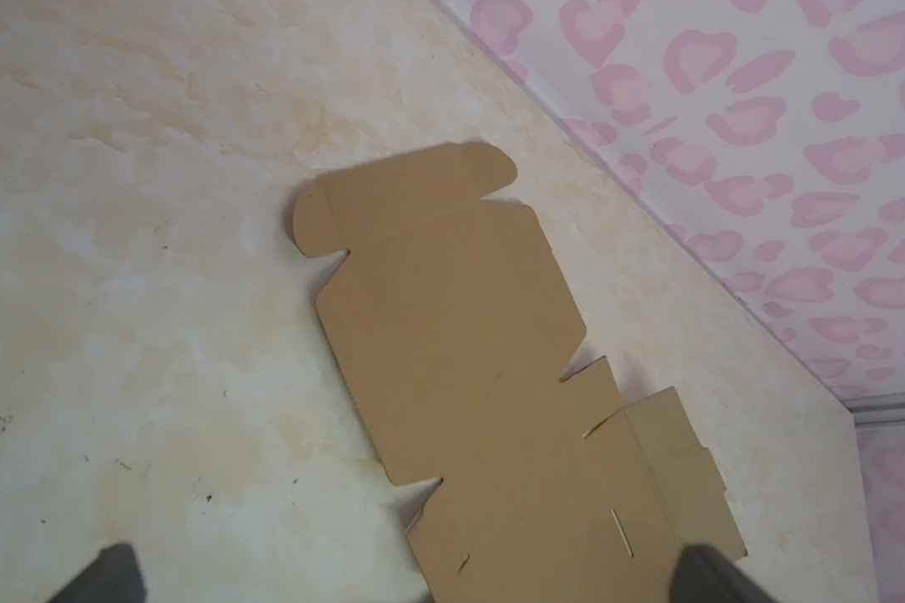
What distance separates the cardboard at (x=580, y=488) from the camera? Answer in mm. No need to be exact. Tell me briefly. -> 444 millimeters.
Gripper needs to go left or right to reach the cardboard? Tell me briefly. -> Hmm, right.
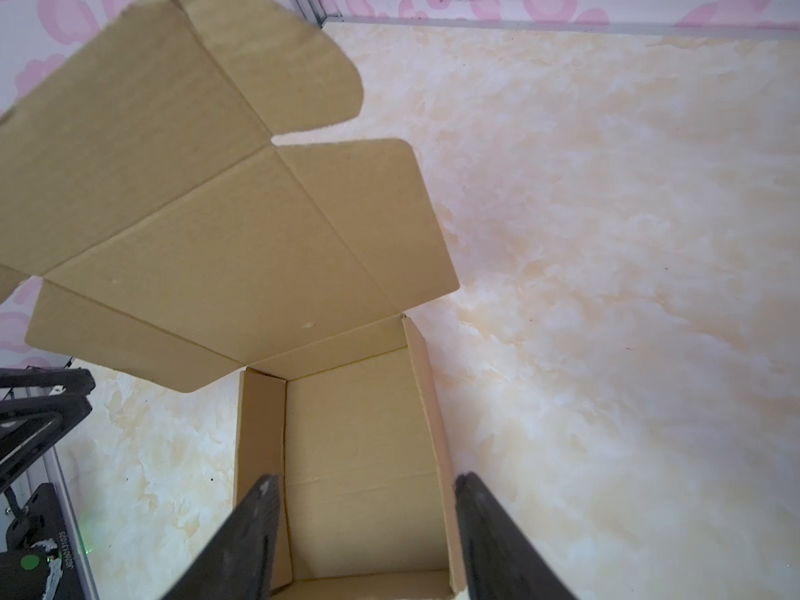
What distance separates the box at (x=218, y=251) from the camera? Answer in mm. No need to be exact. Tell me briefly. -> 160 millimeters.
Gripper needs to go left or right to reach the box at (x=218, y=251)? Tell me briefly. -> Hmm, left.
